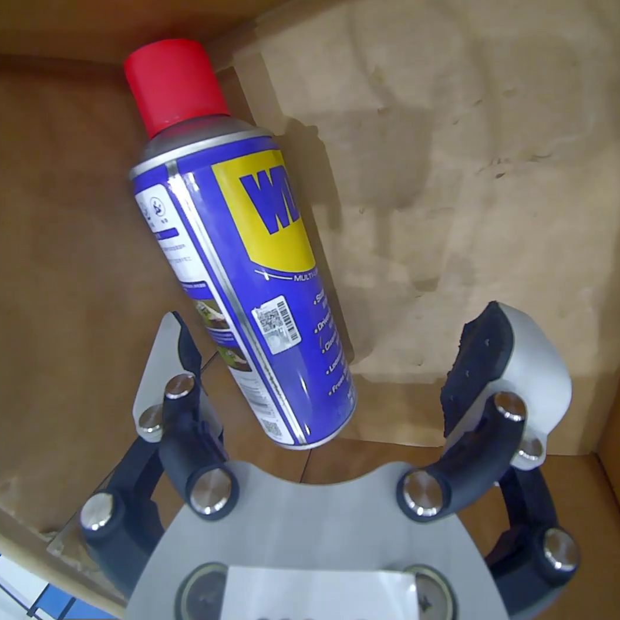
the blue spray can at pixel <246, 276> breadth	5.8 cm
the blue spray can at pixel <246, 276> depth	11.1 cm
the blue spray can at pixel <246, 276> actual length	18.9 cm
